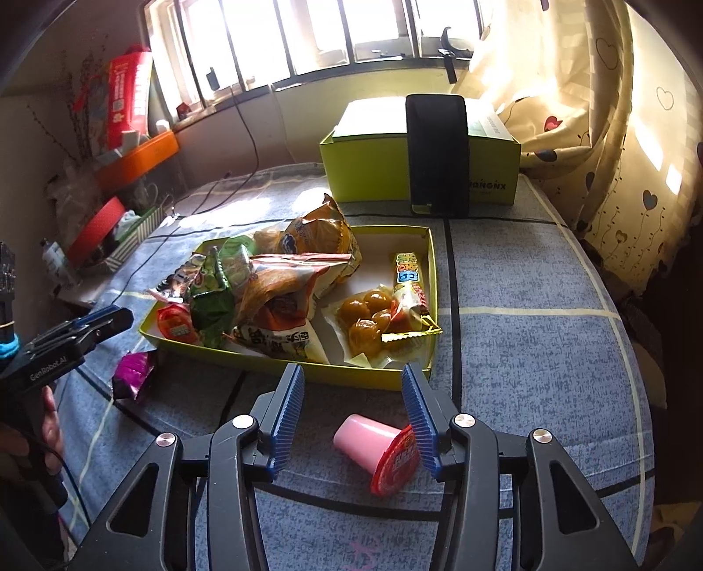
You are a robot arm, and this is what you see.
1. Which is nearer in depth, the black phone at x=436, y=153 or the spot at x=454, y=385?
The spot at x=454, y=385.
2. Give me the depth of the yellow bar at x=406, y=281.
19.7 centimeters.
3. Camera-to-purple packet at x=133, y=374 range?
18.4 centimeters.
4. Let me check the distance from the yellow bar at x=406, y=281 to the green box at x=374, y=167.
21.0 centimeters.
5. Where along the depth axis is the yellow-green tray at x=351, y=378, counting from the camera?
17.0 centimeters.
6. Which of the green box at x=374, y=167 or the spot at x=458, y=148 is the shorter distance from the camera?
The spot at x=458, y=148.
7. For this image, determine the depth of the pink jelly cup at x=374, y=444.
12.2 centimeters.
